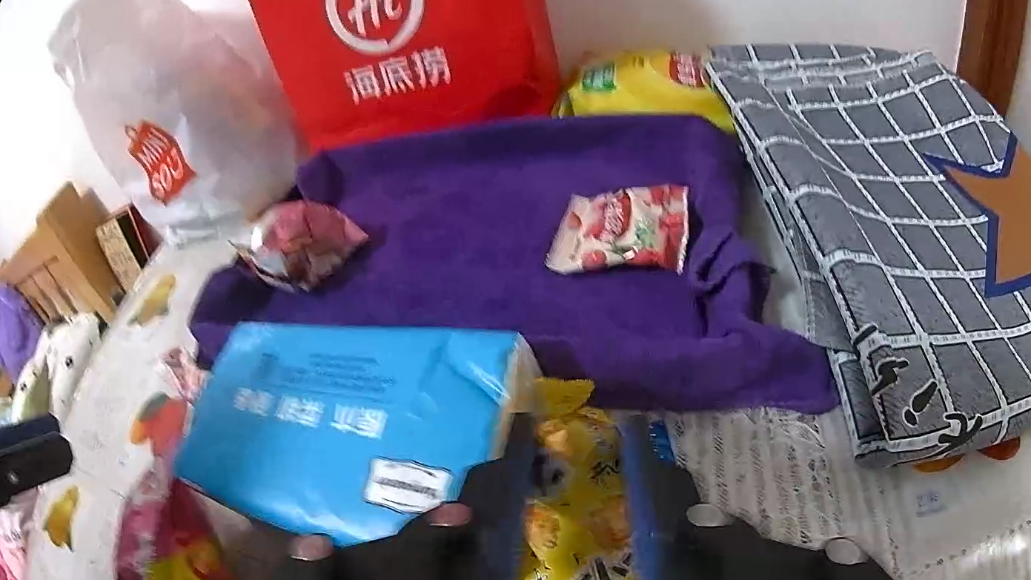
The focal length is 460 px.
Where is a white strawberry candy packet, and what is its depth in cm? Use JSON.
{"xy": [629, 227], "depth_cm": 23.6}
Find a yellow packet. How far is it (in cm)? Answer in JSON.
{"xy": [576, 572], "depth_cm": 11.4}
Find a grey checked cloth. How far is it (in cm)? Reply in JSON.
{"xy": [942, 368], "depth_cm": 14.3}
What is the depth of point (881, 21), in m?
0.320
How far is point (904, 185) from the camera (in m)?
0.236
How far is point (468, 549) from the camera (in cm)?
7.4
